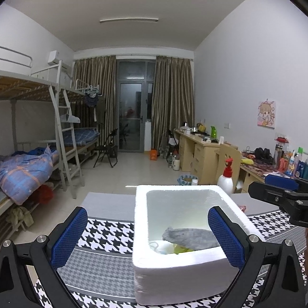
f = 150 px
depth excess of the spot at (141, 155) over the folding chair at (108, 149) (metres): 0.7
depth excess of the spot at (102, 112) over the spot at (104, 262) (metres): 3.2
depth excess of the spot at (96, 155) over the spot at (152, 183) (metres): 1.2
